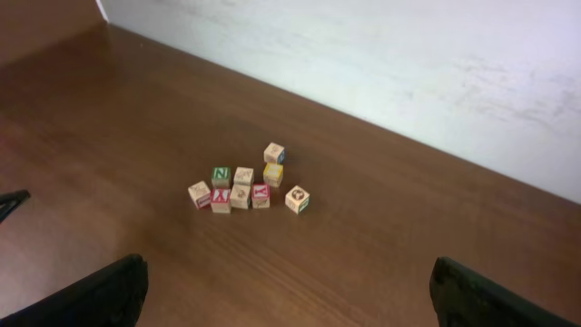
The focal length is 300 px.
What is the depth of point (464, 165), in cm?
61.6
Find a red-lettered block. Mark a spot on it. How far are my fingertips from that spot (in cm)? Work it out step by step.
Where the fingertips would meet: at (287, 270), depth: about 9.5 cm
Red-lettered block: at (260, 189), depth: about 51.8 cm
Ahead = object depth - fingertip depth = 51.8 - 9.5 = 42.3 cm
Right of the fingertips: about -4.7 cm
Down from the fingertips: about 1.2 cm
Total distance = sqrt(ahead^2 + right^2 + down^2) = sqrt(42.3^2 + (-4.7)^2 + 1.2^2) = 42.6 cm
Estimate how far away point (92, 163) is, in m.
0.579
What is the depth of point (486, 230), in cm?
51.6
